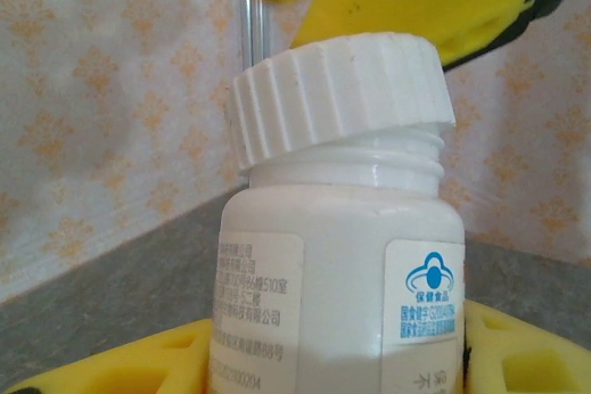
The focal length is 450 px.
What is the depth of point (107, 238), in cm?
56.7
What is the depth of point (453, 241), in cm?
7.0
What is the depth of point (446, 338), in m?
0.07
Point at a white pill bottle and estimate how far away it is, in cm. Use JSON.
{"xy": [335, 290], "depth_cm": 6.0}
